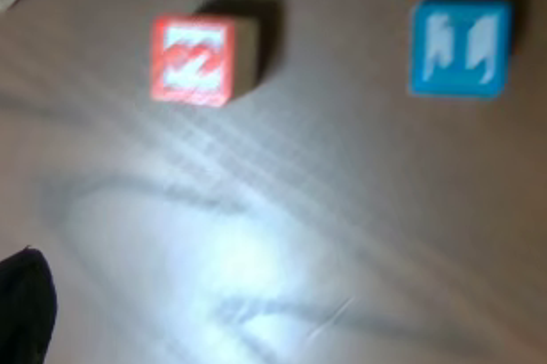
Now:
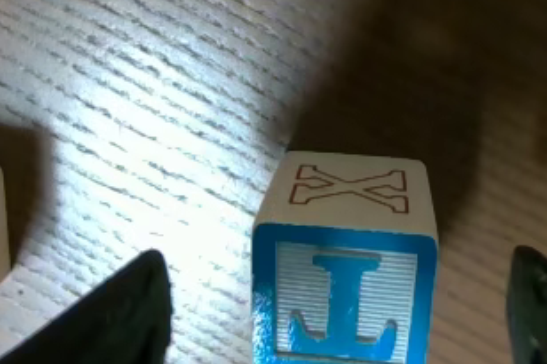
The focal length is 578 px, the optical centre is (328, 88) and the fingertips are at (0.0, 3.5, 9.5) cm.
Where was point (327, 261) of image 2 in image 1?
[452, 25]
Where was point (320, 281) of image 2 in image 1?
[448, 36]
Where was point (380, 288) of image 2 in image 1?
[478, 37]
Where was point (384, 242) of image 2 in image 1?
[481, 10]
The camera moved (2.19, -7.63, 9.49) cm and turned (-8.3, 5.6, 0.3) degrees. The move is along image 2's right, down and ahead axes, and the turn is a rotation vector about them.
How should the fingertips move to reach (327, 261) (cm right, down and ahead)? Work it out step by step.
Same point in image 1: (452, 25)
Lens distortion: small
Without the rotation = (452, 25) rotated by (8.3, -5.6, -0.3) degrees = (396, -61)
Disparity in y = -61 - 261 = -322 px
Pixels from centre = -61 - 88 = -149 px
Depth = (focal length * move down - pixels from centre * move ahead) / disparity = (578 * (-7.63) - (-149) * 9.49) / (-322) = (-4410.14 - (-1414.01)) / (-322) = -2996.13 / (-322) = 9.3 cm
Right of the camera = (x - centre x) * depth / focal length = (327 - 328) * 9.3 / 578 = 0.0 cm
Down from the camera = (y - centre y) * depth / focal length = (261 - 88) * 9.3 / 578 = 2.8 cm
Offset = (right, down, depth) - fingertips = (0.0, 2.8, 9.3) - (0.0, 3.5, 9.5) = (0.0, -0.7, -0.2) cm
Between the fingers? yes
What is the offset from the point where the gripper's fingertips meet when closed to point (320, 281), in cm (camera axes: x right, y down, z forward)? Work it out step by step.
Same point in image 1: (448, 36)
Lens distortion: small
Without the rotation = (448, 36) rotated by (8.3, -5.6, -0.3) degrees = (392, -49)
Disparity in y = -49 - 281 = -330 px
Pixels from centre = -49 - 88 = -137 px
Depth = (focal length * move down - pixels from centre * move ahead) / disparity = (578 * (-7.63) - (-137) * 9.49) / (-330) = (-4410.14 - (-1300.13)) / (-330) = -3110.01 / (-330) = 9.4 cm
Right of the camera = (x - centre x) * depth / focal length = (320 - 328) * 9.4 / 578 = -0.1 cm
Down from the camera = (y - centre y) * depth / focal length = (281 - 88) * 9.4 / 578 = 3.1 cm
Offset = (right, down, depth) - fingertips = (-0.1, 3.1, 9.4) - (0.0, 3.5, 9.5) = (-0.1, -0.4, -0.1) cm
Between the fingers? yes
